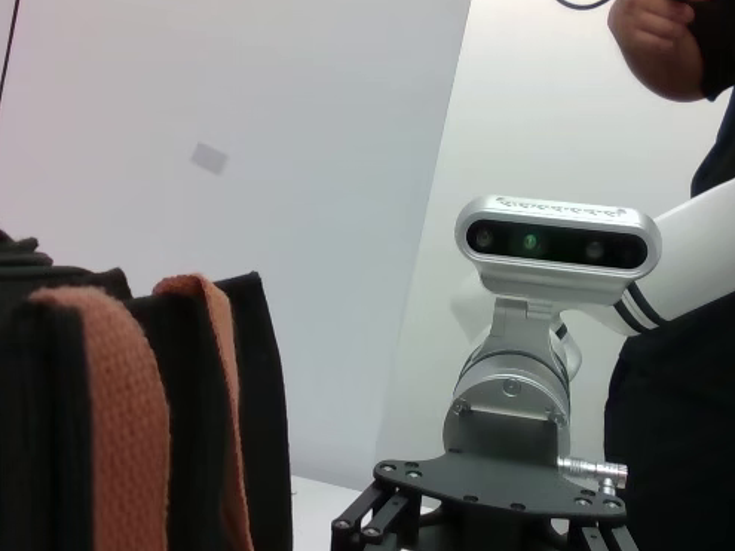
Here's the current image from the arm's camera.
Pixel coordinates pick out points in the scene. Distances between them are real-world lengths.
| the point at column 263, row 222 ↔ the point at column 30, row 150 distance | 8.9 inches. |
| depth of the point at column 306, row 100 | 33.3 inches. |
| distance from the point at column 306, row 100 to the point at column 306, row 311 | 7.8 inches. |
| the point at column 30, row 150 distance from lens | 33.9 inches. |
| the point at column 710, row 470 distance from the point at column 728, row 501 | 1.4 inches. |
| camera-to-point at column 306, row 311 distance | 34.2 inches. |
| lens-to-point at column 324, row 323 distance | 34.2 inches. |
